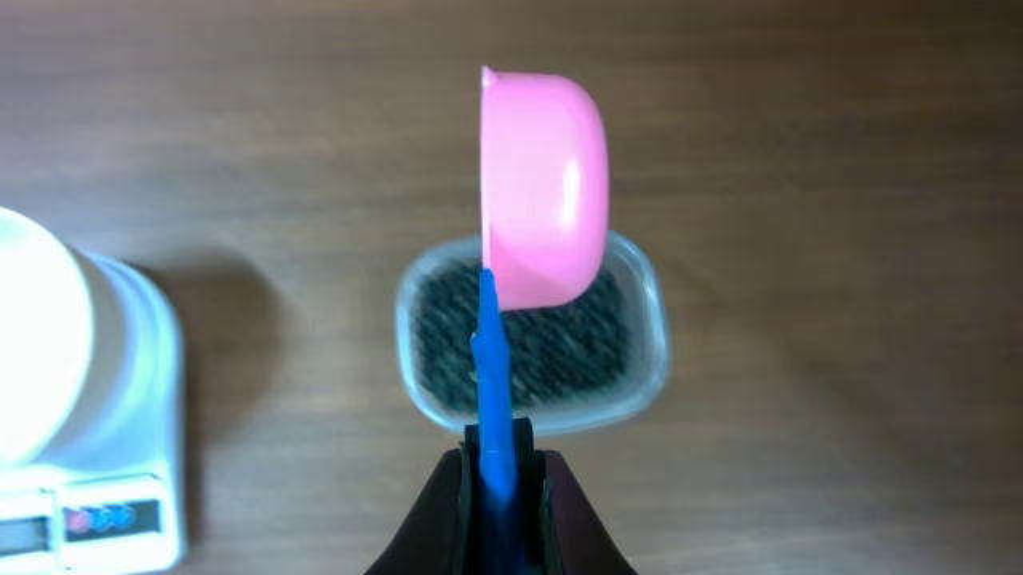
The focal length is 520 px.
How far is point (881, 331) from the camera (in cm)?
38.7
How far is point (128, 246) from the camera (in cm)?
39.7
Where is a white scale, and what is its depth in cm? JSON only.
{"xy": [93, 497], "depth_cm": 34.1}
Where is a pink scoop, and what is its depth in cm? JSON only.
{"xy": [541, 128], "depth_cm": 13.6}
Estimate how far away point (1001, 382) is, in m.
0.38
